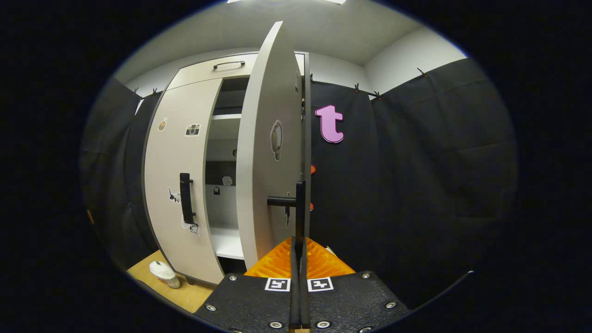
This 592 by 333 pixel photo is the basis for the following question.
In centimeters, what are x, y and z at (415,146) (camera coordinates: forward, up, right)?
(22.5, 5.4, 23.9)

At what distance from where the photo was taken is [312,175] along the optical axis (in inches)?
11.08

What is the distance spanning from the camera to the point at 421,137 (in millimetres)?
206

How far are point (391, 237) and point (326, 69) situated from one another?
69.5cm

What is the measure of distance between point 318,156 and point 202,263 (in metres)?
0.277

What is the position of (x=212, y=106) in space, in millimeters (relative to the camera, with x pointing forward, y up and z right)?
(110, 68, -80)

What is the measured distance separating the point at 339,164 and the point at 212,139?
0.243m

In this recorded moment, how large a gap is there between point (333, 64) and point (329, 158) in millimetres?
555

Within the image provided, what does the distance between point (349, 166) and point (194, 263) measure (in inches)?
12.93

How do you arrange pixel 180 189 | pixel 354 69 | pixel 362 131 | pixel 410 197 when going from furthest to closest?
pixel 354 69, pixel 362 131, pixel 410 197, pixel 180 189

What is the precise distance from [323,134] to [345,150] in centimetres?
6.1

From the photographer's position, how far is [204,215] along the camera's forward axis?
0.353 ft

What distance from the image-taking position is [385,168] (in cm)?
30.2

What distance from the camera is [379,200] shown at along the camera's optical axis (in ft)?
1.011

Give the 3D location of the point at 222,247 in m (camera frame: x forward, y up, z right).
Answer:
(0.128, -0.097, -0.083)

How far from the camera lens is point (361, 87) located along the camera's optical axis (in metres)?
0.513

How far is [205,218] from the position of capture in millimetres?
109

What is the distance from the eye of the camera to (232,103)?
0.183m

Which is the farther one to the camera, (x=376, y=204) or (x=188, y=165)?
(x=376, y=204)

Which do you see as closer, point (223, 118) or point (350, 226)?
point (223, 118)

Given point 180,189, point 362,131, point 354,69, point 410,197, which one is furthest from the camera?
point 354,69

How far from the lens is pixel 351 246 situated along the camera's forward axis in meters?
0.282
